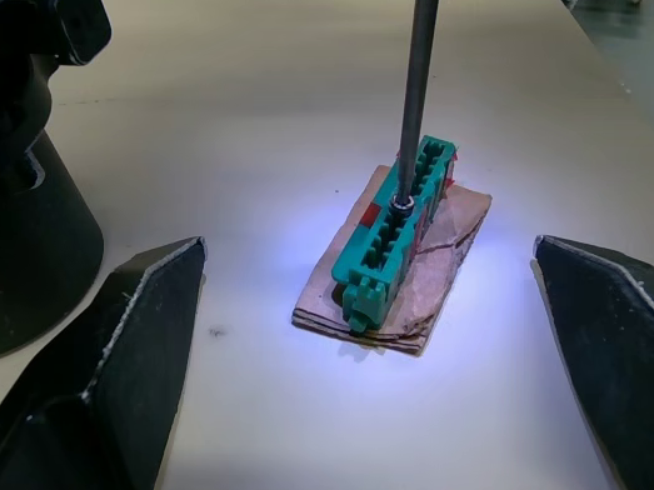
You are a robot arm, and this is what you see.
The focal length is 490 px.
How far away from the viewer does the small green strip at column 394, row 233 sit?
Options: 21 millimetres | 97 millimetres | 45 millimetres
97 millimetres

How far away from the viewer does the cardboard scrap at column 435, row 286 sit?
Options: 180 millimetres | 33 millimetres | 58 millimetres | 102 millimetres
102 millimetres

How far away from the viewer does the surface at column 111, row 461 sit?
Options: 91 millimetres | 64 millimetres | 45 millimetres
64 millimetres

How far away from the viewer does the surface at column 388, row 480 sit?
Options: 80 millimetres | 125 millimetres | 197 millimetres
80 millimetres

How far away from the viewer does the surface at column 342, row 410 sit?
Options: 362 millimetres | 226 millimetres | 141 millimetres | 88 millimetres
88 millimetres

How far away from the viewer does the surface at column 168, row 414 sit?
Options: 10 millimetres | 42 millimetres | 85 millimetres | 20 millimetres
85 millimetres

